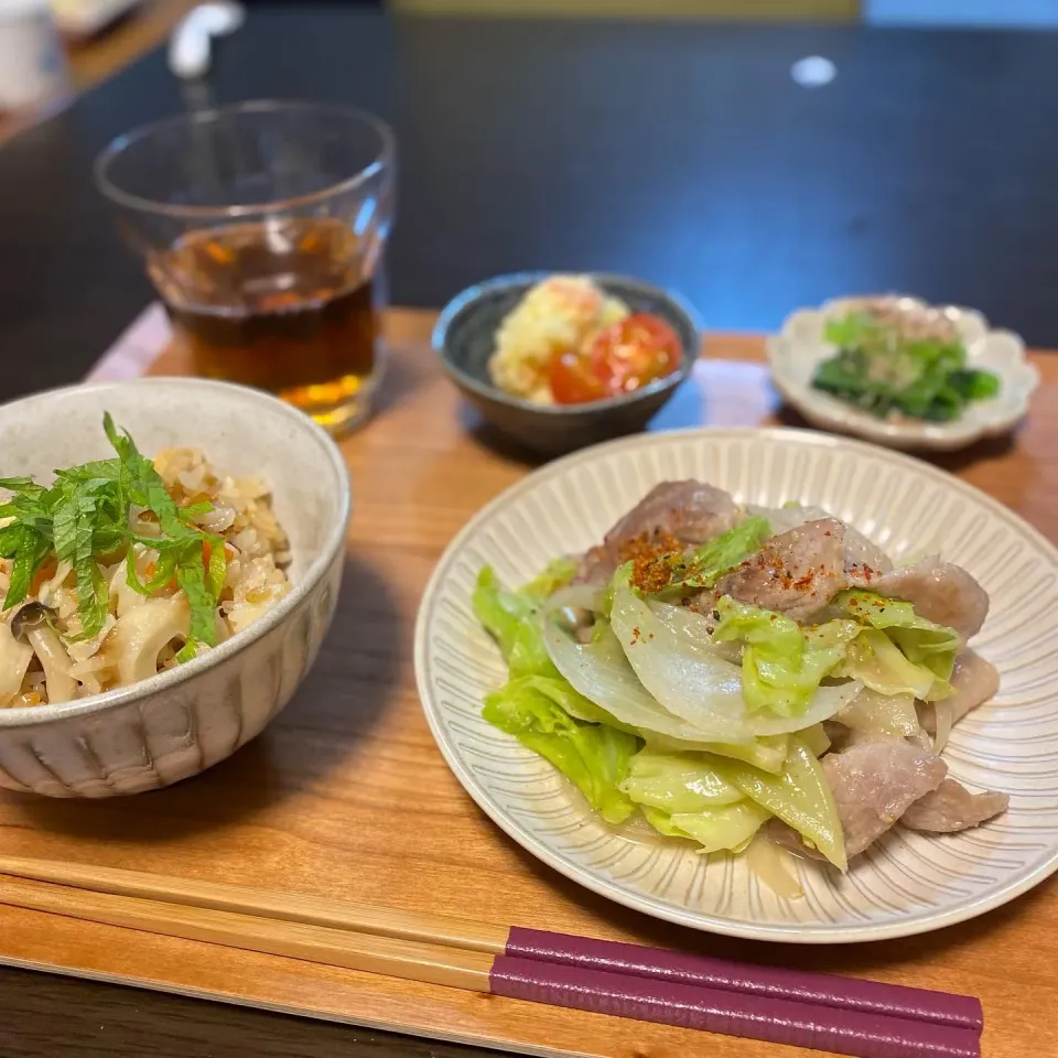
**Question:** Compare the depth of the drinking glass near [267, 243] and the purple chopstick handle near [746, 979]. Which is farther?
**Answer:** the drinking glass

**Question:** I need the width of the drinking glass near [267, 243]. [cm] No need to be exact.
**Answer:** 9 centimeters

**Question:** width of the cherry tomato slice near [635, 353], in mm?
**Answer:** 22 millimeters

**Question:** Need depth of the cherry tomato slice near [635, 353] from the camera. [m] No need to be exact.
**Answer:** 0.51 meters

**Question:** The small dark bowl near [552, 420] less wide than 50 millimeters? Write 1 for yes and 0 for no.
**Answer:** 0

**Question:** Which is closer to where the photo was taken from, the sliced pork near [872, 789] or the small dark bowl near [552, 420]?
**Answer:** the sliced pork

